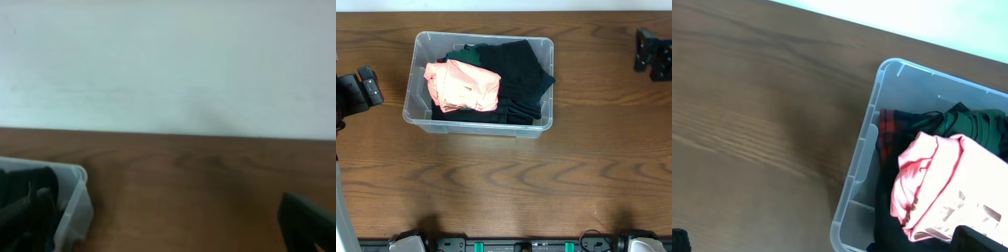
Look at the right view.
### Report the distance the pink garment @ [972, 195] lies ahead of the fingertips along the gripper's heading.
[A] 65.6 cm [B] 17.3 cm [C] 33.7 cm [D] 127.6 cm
B

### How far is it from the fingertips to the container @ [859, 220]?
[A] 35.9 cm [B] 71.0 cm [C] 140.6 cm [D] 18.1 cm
A

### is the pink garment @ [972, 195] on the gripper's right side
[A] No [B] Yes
B

